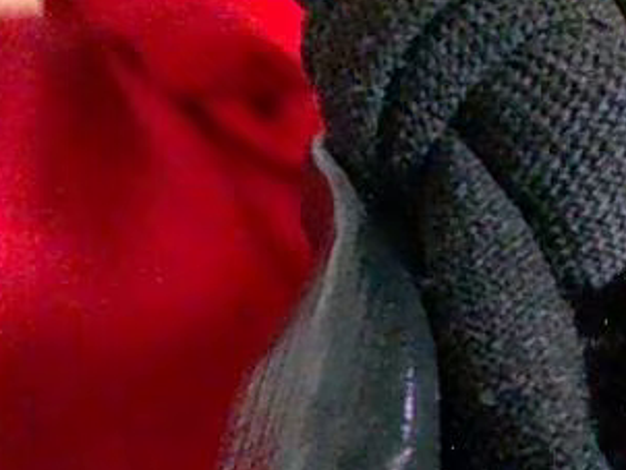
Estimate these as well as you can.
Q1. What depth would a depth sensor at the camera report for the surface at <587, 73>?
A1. 0.066 metres

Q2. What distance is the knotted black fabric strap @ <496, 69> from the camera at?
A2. 0.069 metres

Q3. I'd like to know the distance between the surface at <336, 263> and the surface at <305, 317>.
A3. 0.005 metres

